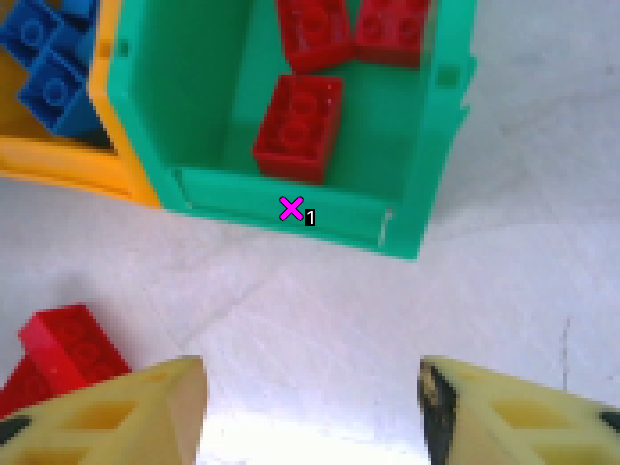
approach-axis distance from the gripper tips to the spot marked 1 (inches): 3.1
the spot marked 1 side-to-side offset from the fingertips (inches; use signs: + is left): 0.3
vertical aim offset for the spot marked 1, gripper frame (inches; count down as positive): -0.5
